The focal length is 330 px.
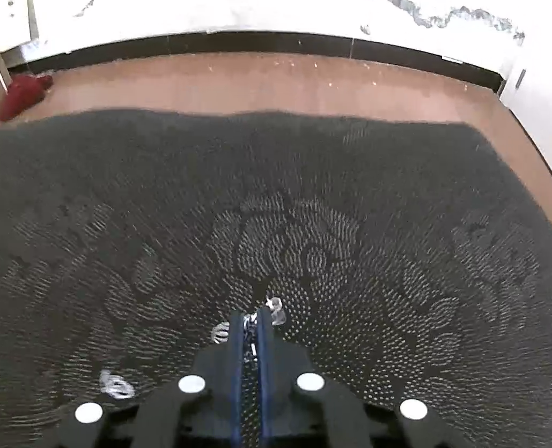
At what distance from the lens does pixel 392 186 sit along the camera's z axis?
23.6cm

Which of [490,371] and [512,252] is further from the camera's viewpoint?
[512,252]

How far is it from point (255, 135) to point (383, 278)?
5.91 inches

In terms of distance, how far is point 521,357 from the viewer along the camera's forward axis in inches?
6.24

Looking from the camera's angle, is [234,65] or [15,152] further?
[234,65]

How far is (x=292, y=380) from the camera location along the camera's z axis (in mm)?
81

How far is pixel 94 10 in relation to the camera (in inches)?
41.47

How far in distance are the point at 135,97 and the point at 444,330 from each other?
1238mm

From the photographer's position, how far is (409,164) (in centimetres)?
25.2

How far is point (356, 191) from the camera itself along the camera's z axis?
23.0cm

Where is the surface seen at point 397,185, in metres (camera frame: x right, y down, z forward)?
(0.093, -0.030, 0.237)

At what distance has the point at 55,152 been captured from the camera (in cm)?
24.5

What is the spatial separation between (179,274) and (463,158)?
26.1 centimetres

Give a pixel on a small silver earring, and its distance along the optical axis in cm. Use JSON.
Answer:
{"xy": [115, 386], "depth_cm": 14.2}

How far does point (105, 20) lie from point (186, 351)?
1.52 m

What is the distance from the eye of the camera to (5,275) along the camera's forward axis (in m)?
0.17

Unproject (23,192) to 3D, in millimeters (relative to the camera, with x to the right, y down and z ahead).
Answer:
(-210, -30, 217)

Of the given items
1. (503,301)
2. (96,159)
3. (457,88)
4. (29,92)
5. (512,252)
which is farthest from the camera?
(457,88)
